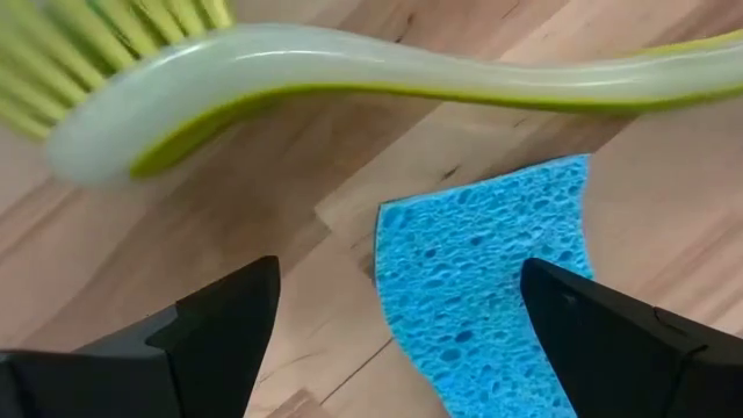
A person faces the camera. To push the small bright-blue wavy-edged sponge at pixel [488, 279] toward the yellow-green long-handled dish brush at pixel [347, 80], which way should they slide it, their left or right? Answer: right
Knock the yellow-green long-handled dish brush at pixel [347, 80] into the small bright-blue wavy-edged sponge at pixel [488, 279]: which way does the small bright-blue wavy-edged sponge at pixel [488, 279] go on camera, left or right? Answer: right
